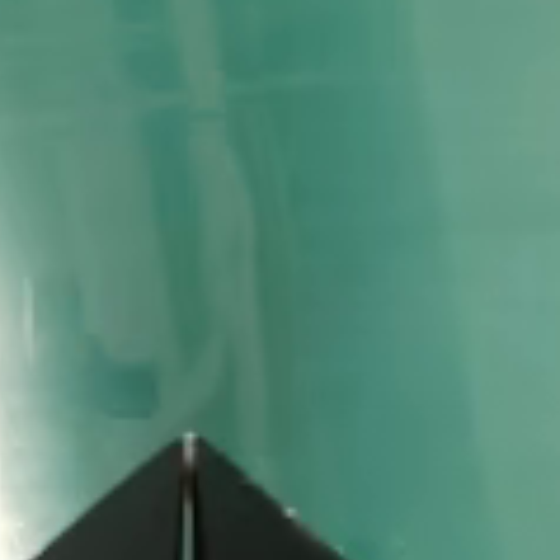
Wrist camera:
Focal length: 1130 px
[request] What's the camera depth reading for point <25, 91>? Roughly is fine.
[reply] 0.44 m
[request] Where along the depth axis is point <449, 322>, counting from the camera? Roughly is fine.
[reply] 0.46 m
[request] Report the point-to-point distance between point <176, 425> and point <449, 322>. Roughly is fine.
[reply] 0.12 m
